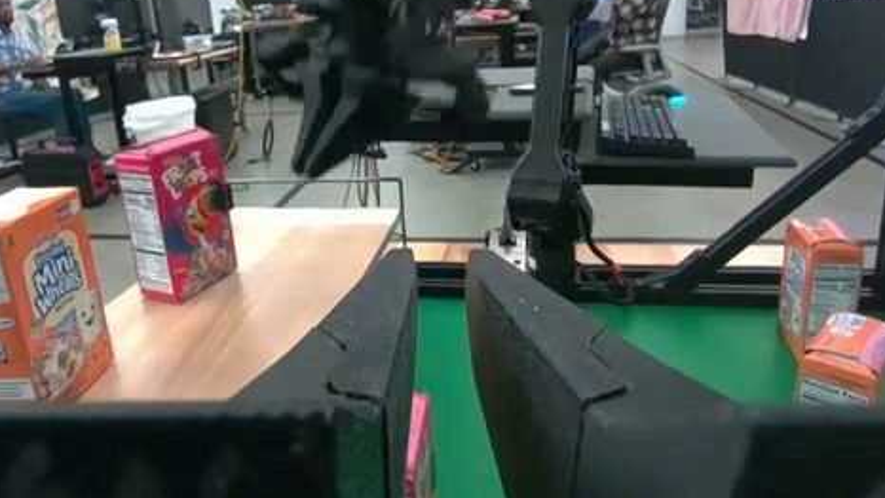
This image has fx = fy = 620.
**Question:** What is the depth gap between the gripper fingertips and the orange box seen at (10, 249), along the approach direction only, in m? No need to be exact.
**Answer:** 0.19 meters

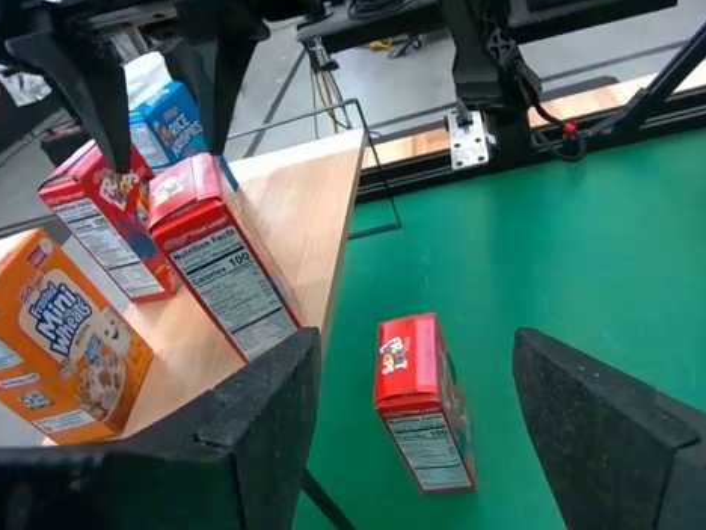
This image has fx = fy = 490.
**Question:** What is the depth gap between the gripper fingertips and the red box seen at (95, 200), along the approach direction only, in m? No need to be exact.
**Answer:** 0.25 meters

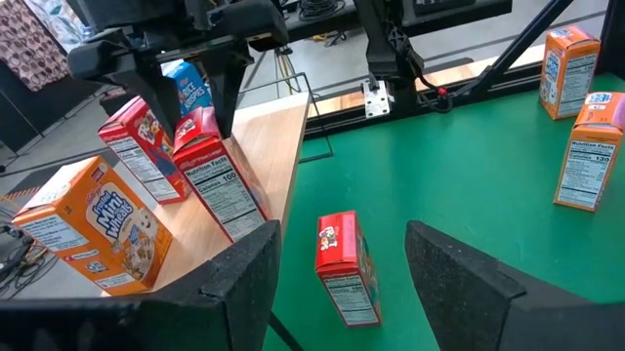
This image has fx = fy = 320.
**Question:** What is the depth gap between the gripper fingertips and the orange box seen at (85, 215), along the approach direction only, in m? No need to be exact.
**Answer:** 0.14 meters

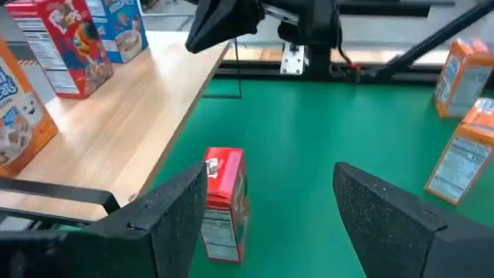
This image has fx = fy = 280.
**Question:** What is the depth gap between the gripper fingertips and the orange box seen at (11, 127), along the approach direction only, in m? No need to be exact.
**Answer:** 0.14 meters

